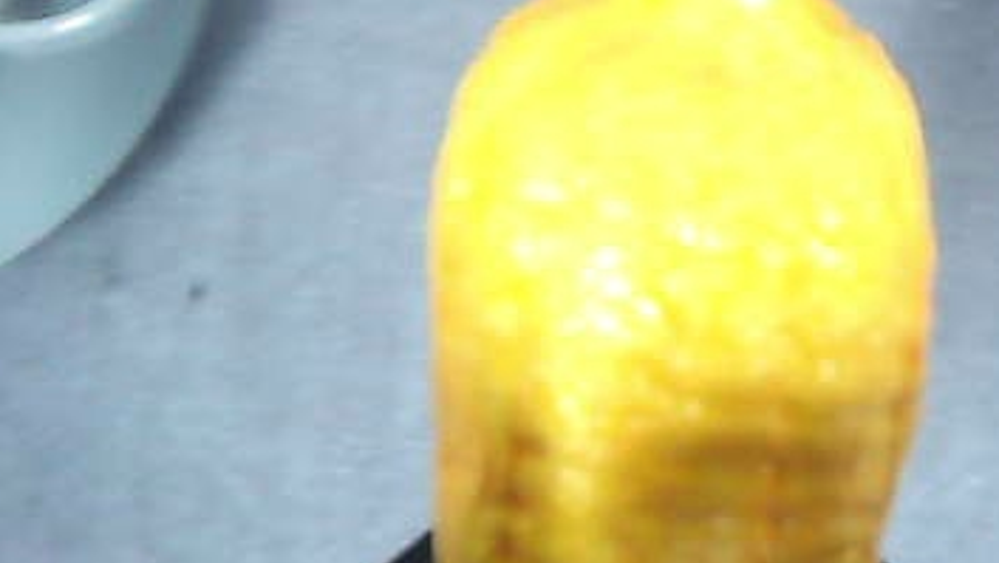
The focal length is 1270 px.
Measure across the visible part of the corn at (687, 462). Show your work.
Physical size ≈ 3.6 cm
Endpoints: (439, 459), (897, 466)
Apparent size = sqrt((897 - 439)^2 + (466 - 459)^2) = 458 px
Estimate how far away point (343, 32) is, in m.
0.368
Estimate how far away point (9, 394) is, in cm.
37.0
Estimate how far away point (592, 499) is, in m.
0.091
